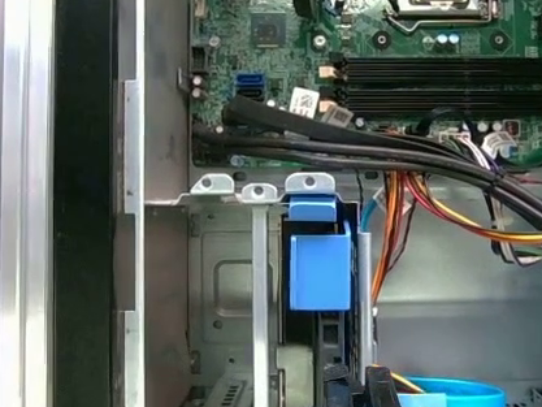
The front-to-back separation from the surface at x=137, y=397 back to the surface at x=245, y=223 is 6.3 inches.
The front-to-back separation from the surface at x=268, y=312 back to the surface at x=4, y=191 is 6.8 inches.
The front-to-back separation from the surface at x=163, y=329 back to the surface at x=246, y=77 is 1.6 inches.
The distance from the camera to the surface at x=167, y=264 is 11.3 inches.
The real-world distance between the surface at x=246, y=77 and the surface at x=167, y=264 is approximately 4.8 inches.
